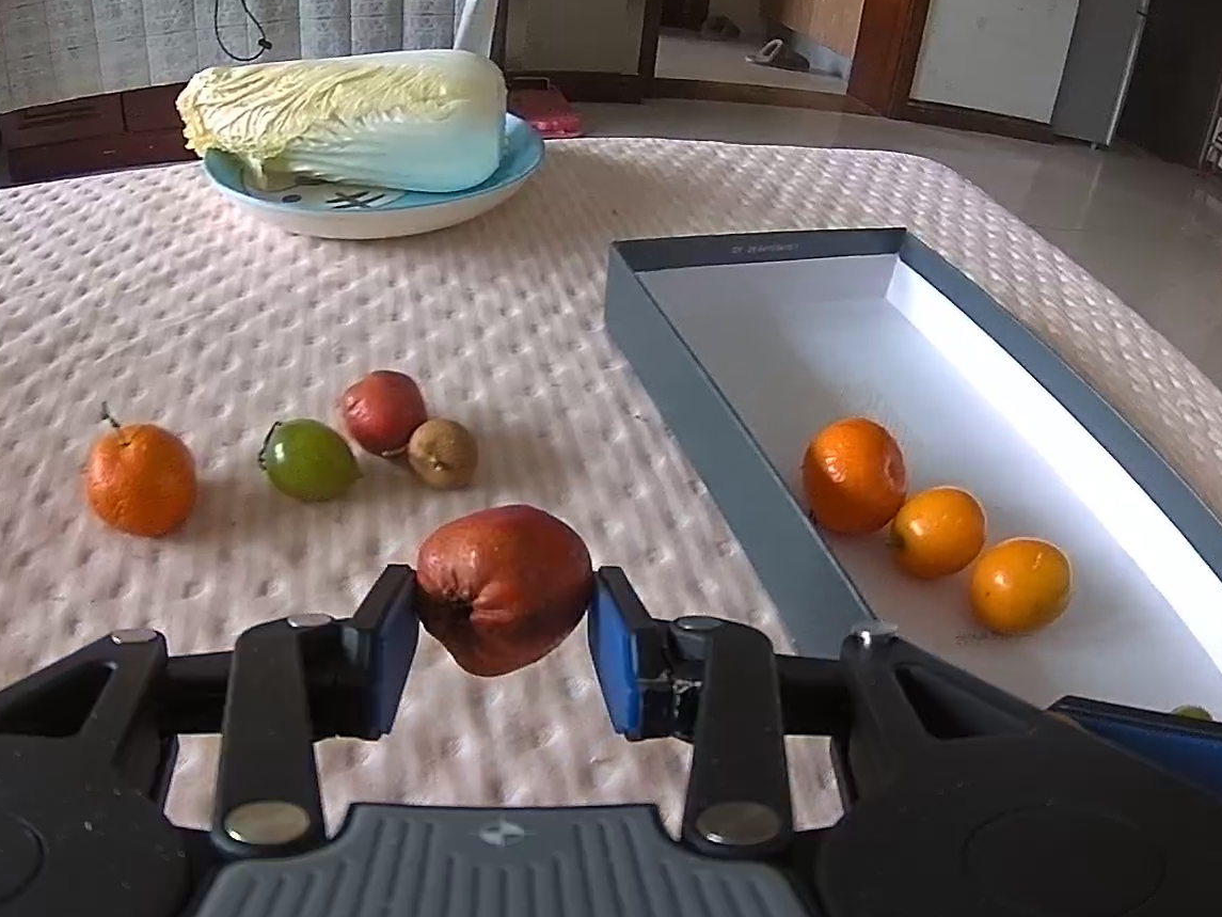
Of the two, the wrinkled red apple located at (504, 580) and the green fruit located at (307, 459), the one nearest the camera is the wrinkled red apple.
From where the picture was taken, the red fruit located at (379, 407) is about 27.3 cm away.
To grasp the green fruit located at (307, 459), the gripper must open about 3.2 cm.
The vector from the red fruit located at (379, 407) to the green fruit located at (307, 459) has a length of 3.2 cm.
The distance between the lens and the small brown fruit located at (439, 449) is 26.6 cm.
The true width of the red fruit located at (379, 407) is 2.9 cm.
